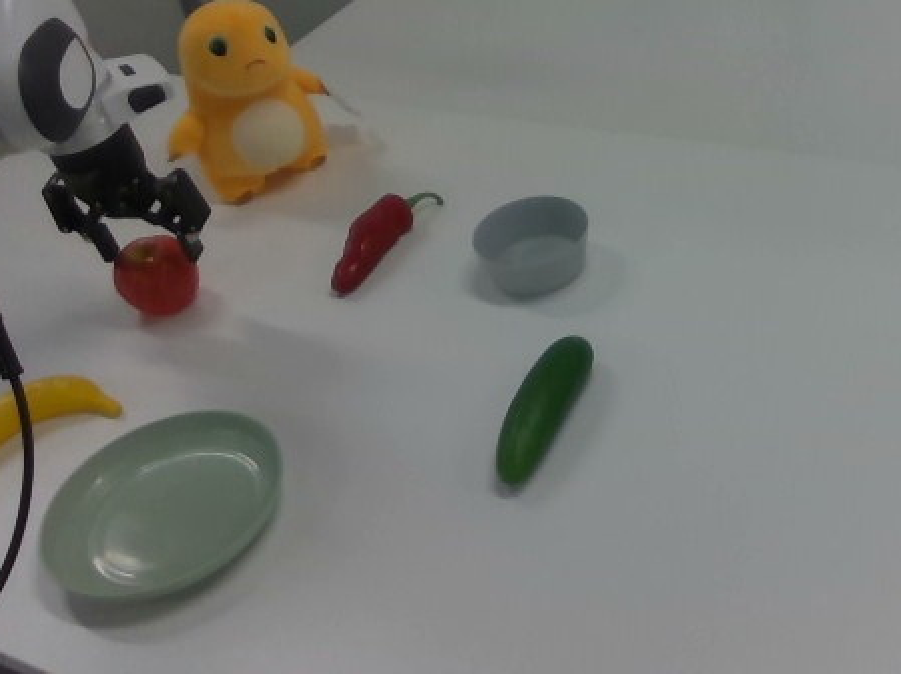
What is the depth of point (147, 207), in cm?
117.8
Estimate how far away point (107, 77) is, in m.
1.096
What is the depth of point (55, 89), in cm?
96.8
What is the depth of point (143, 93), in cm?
111.4
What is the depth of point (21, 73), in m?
0.951
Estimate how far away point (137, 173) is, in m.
1.150
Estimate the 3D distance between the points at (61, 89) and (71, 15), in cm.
10.5
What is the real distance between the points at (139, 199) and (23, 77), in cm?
23.9
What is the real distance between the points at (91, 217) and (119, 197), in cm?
4.3
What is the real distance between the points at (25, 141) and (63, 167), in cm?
15.0
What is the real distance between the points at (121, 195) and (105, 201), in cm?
1.9
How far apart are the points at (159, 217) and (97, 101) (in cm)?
14.4
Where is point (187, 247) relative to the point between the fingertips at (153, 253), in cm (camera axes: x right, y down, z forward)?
4.5, -0.7, -2.9
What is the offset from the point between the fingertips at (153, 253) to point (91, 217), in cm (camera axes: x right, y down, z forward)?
-4.1, -3.8, -5.2
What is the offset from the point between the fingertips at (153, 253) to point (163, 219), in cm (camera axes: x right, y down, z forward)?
3.2, -3.6, -5.9
